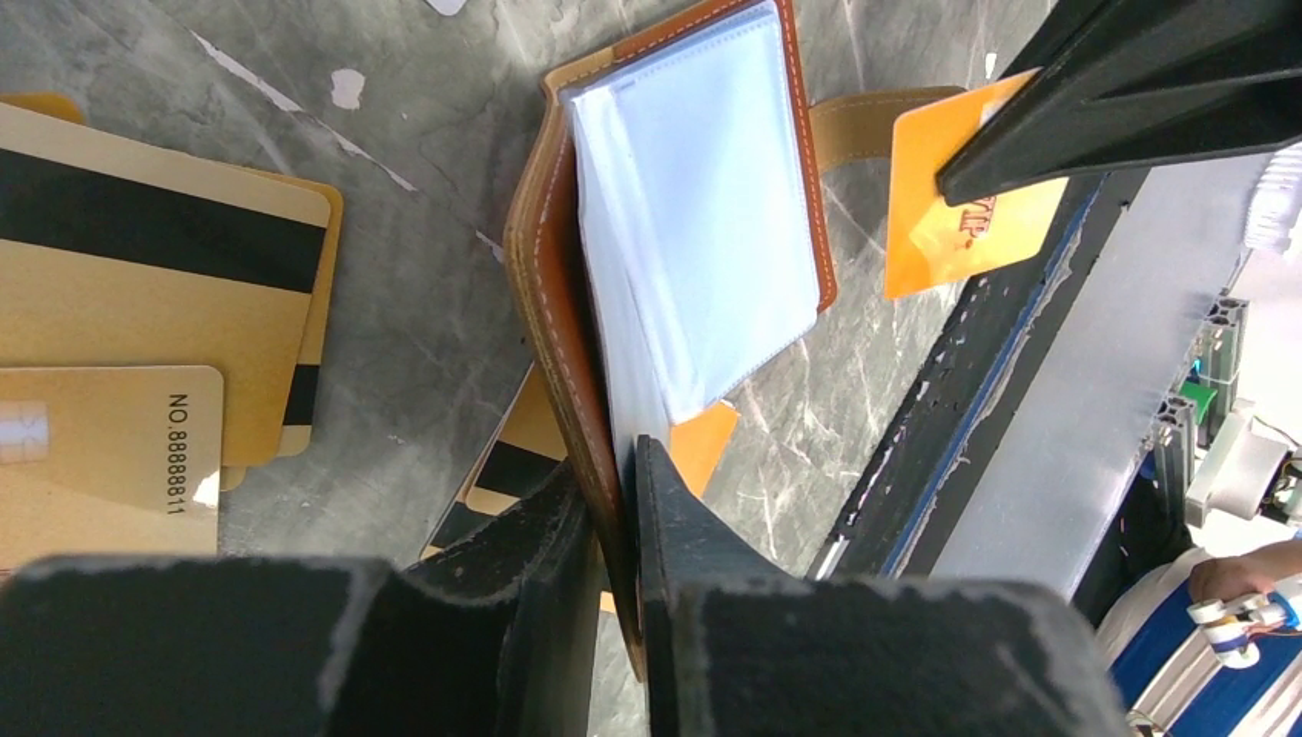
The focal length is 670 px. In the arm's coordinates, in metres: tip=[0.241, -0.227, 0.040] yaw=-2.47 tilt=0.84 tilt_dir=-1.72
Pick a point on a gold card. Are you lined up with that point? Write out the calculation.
Gold card: at (111, 430)
Going straight down, the gripper lands at: (547, 404)
Gap right in the image ≈ -0.088 m
Gap up in the image ≈ 0.020 m (as if seen from straight overhead; perspective puts the point's pixel below the landing spot)
Image right, in the arm's axes = (cos(yaw), sin(yaw)) = (cos(-2.47), sin(-2.47)) = (-0.783, -0.622)
Image up, in the arm's axes = (-sin(yaw), cos(yaw)) = (0.622, -0.783)
Move = gap right × image right + gap up × image up = -0.088 × (-0.783, -0.622) + 0.020 × (0.622, -0.783) = (0.081, 0.039) m
Target = tip + move = (0.241, -0.227) + (0.081, 0.039) = (0.322, -0.188) m
Distance to move = √(0.081² + 0.039²) = 0.090 m
Lined up (within 0.02 m)? 0.090 ≥ 0.02, so no
